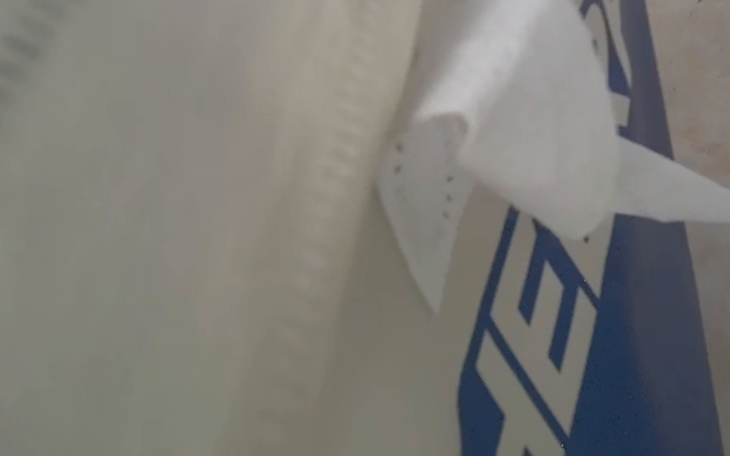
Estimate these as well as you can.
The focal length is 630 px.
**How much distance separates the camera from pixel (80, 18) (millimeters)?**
Looks like 53 millimeters.

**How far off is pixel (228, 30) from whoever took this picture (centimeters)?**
Around 5.9 centimeters.

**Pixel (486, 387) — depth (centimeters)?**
Roughly 9.2 centimeters from the viewpoint.

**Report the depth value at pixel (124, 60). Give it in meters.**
About 0.054 meters.

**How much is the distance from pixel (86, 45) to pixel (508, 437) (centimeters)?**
Looks like 7.4 centimeters.

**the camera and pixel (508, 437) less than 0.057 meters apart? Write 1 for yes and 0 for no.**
0

